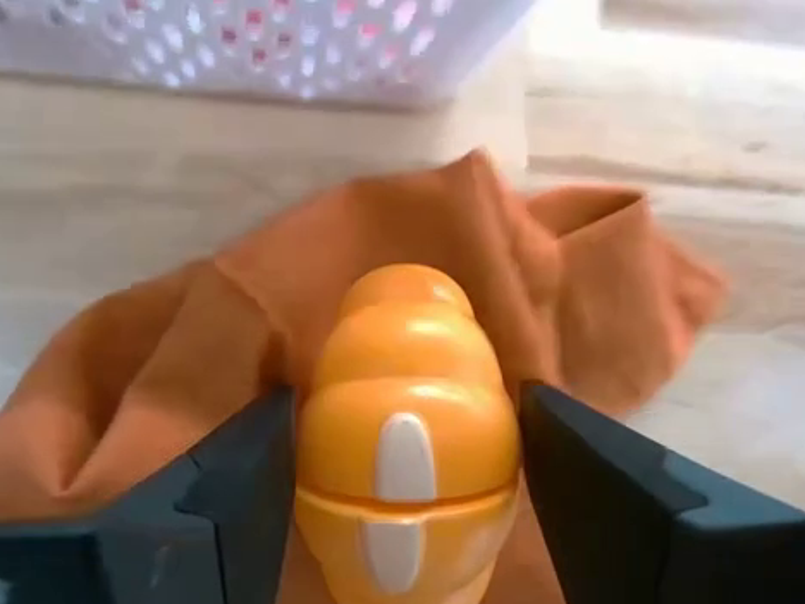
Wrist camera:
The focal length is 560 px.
Prompt: Against the orange toy seen at (x=410, y=429), is the orange cloth seen at (x=594, y=298) nearer to or farther from the camera? Reply closer or farther.
Response: Farther.

Prompt: in this photo, which way does the orange cloth seen at (x=594, y=298) have to slide to end up at the orange toy seen at (x=410, y=429): right or left?
Response: Left.

Prompt: The orange cloth seen at (x=594, y=298) stays where it is. Does the orange toy seen at (x=410, y=429) need to move up or down in the image to get there?
Response: Up.

